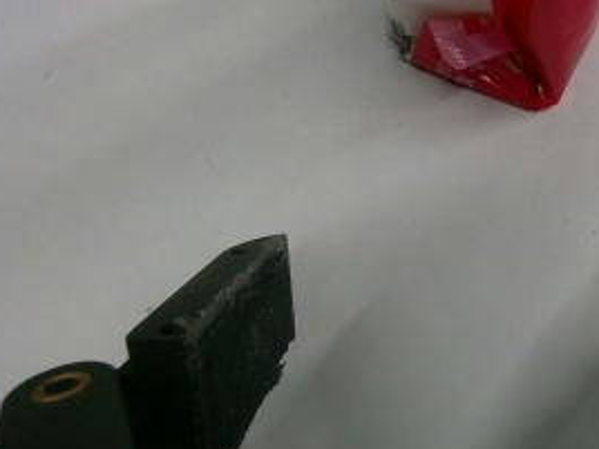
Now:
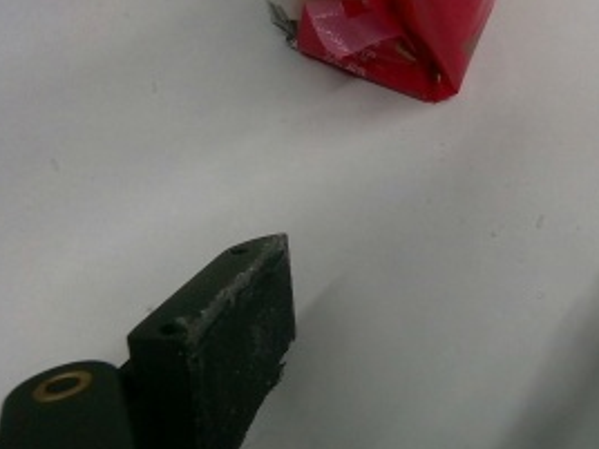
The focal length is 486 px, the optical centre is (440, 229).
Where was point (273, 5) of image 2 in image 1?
[394, 22]
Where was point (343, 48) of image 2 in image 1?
[462, 62]
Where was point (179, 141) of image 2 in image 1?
[310, 142]
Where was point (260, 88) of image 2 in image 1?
[377, 96]
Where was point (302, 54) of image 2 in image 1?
[414, 66]
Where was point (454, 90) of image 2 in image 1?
[555, 100]
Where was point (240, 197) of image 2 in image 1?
[364, 193]
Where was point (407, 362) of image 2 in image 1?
[518, 344]
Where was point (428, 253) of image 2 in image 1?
[533, 248]
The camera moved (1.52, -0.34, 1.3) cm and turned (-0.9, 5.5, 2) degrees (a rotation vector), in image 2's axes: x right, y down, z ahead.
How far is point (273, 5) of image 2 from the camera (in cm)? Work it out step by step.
In image 1: (394, 22)
Lens distortion: small
Without the rotation = (394, 22) rotated by (0.9, -5.5, -2) degrees = (338, 12)
Disparity in x = 338 - 273 = 65 px
Pixels from centre = 338 - 440 = -102 px
Depth = (focal length * move right - pixels from centre * move ahead) / disparity = (486 * 1.52 - (-102) * 1.3) / 65 = (738.72 - (-132.6)) / 65 = 871.32 / 65 = 13.4 cm
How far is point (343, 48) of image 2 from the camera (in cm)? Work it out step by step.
In image 1: (462, 62)
Lens distortion: small
Without the rotation = (462, 62) rotated by (0.9, -5.5, -2) degrees = (409, 53)
Disparity in x = 409 - 343 = 66 px
Pixels from centre = 409 - 440 = -31 px
Depth = (focal length * move right - pixels from centre * move ahead) / disparity = (486 * 1.52 - (-31) * 1.3) / 66 = (738.72 - (-40.3)) / 66 = 779.02 / 66 = 11.8 cm
